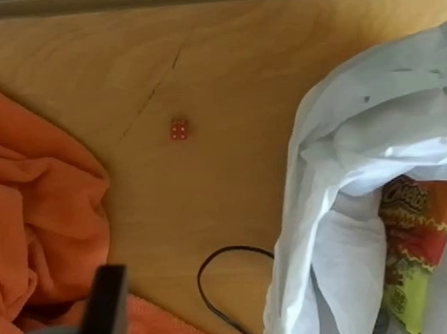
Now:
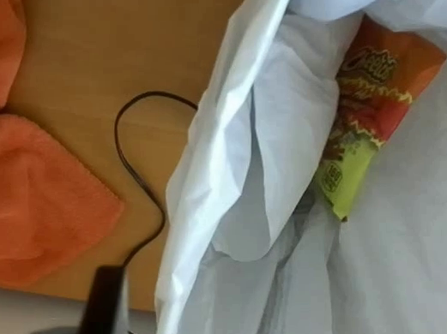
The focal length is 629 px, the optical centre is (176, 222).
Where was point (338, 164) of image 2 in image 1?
[400, 289]
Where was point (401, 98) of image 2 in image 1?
[439, 227]
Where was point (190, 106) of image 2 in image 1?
[262, 255]
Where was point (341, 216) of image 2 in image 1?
[415, 333]
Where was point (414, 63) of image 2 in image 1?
[443, 196]
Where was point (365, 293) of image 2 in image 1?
out of view
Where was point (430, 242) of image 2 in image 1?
out of view
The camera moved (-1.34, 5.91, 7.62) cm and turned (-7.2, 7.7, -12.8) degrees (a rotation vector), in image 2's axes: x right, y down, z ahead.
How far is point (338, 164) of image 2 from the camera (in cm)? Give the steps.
In image 1: (400, 289)
Lens distortion: small
With the camera's turn undone = (400, 289) rotated by (7.2, -7.7, 12.8) degrees = (297, 246)
Parallax in y = 246 - 164 = 82 px
Pixels from centre = 246 - 222 = 24 px
Depth = (focal length * move down - pixels from centre * move ahead) / parallax = (629 * 5.91 - 24 * 7.62) / 82 = (3717.39 - 182.88) / 82 = 3534.51 / 82 = 43.1 cm
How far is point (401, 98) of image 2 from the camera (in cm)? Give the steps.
In image 1: (439, 227)
Lens distortion: small
With the camera's turn undone = (439, 227) rotated by (7.2, -7.7, 12.8) degrees = (347, 196)
Parallax in y = 196 - 98 = 98 px
Pixels from centre = 196 - 222 = -26 px
Depth = (focal length * move down - pixels from centre * move ahead) / parallax = (629 * 5.91 - (-26) * 7.62) / 98 = (3717.39 - (-198.12)) / 98 = 3915.51 / 98 = 40.0 cm
